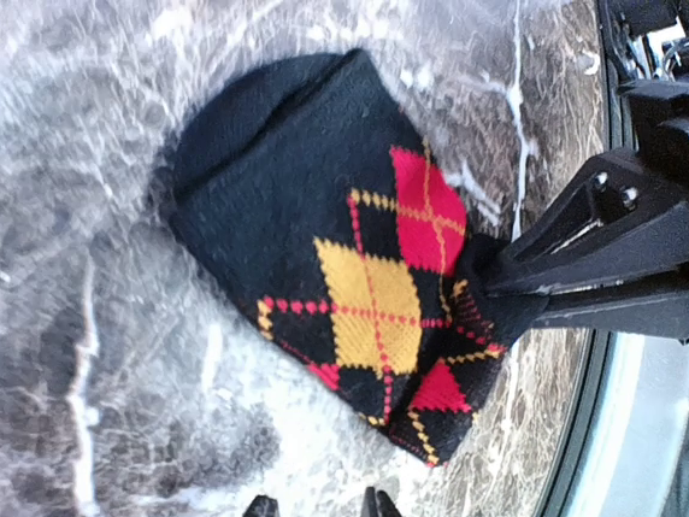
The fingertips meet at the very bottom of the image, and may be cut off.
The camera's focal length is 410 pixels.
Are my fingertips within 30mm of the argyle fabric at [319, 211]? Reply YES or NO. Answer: NO
